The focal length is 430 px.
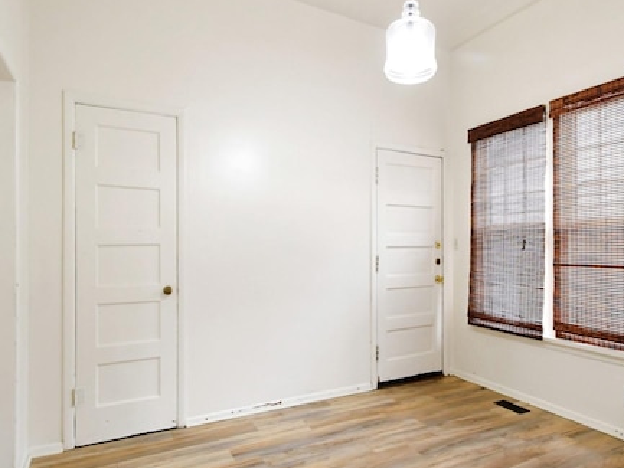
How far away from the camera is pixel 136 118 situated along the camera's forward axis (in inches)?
119

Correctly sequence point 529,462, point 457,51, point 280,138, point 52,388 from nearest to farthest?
point 529,462 → point 52,388 → point 280,138 → point 457,51

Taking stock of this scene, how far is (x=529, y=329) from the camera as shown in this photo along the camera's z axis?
3.20 metres

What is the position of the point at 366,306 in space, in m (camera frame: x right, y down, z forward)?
(0.50, 0.64, 3.75)

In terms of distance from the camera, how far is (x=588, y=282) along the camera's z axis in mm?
2794

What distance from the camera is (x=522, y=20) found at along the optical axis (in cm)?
335

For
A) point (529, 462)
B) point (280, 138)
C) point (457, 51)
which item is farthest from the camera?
point (457, 51)

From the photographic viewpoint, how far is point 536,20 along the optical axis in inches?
127

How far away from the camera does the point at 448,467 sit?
239 centimetres

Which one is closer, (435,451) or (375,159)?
(435,451)

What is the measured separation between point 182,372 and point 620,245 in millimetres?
3070

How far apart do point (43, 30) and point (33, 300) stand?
5.42 feet

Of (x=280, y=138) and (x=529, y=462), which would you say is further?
(x=280, y=138)

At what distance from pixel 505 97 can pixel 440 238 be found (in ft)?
4.58

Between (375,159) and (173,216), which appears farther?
(375,159)

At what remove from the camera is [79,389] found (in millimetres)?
2861

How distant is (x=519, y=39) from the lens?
11.1 feet

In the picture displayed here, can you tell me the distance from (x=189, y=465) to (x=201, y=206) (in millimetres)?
1658

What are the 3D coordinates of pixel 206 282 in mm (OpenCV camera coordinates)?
(-739, 353, 3189)

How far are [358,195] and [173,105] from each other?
159 centimetres

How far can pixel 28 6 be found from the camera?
2.79 metres

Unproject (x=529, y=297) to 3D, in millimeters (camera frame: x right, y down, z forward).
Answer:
(1728, 501, 3213)

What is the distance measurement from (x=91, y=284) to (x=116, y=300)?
0.18m
